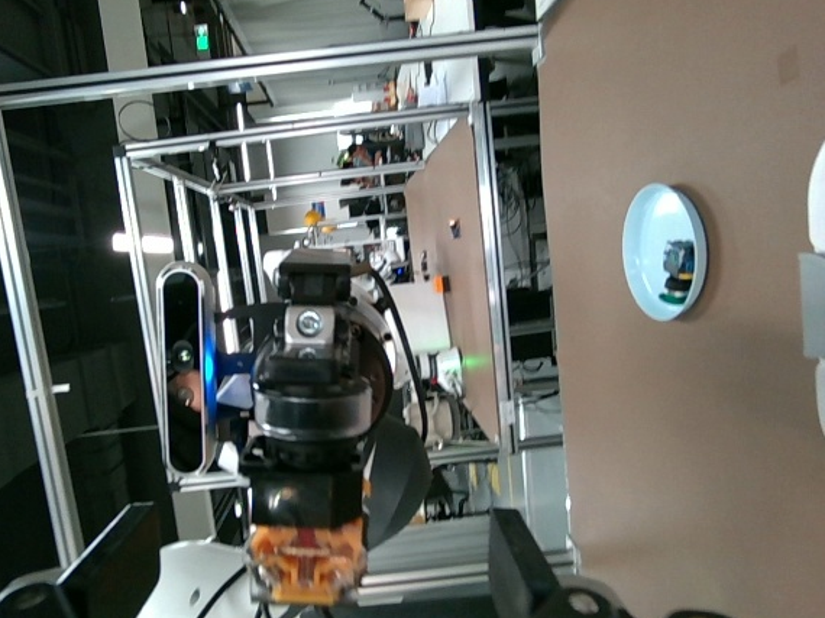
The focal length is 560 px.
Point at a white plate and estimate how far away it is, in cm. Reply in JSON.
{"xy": [662, 216], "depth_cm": 74.6}
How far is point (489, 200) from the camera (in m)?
1.794
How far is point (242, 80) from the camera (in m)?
1.168
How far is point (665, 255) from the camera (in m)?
0.734
